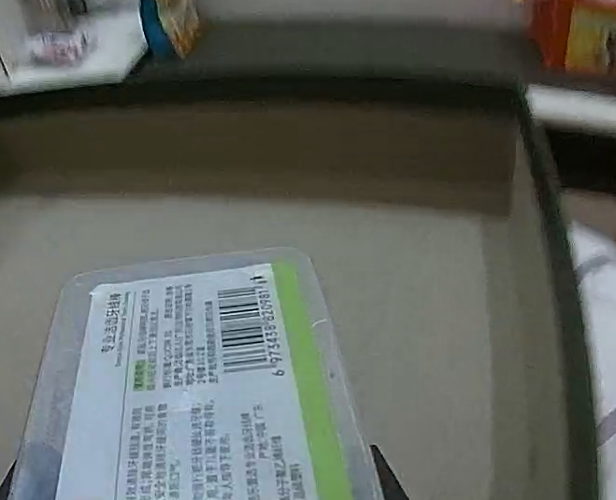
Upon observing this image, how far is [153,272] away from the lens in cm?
11.9

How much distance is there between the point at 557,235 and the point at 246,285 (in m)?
0.097

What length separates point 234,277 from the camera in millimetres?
119

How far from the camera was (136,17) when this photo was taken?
3.794 feet

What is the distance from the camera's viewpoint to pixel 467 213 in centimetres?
23.4

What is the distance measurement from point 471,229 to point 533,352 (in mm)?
73

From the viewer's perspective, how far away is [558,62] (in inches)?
37.14

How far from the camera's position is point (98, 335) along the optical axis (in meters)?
0.103

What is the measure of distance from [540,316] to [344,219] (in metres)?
0.097

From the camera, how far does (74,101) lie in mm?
251

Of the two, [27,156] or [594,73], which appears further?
[594,73]

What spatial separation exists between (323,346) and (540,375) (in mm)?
84

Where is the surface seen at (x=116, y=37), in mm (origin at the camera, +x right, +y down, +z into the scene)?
(-376, -448, 1090)

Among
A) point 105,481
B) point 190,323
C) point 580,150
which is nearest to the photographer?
point 105,481

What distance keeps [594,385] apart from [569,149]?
34.10 inches

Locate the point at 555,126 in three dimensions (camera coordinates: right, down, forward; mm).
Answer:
(404, -202, 855)

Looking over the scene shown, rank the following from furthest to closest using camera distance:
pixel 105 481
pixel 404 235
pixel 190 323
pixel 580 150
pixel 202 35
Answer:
pixel 202 35 → pixel 580 150 → pixel 404 235 → pixel 190 323 → pixel 105 481

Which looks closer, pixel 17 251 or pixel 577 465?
pixel 577 465

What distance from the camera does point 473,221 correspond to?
232mm

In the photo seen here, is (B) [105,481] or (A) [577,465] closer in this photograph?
(B) [105,481]

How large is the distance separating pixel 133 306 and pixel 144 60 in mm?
1082

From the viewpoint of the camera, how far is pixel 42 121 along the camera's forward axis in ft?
0.844

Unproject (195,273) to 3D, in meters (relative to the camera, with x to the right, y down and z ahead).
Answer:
(-0.023, 0.005, 0.119)
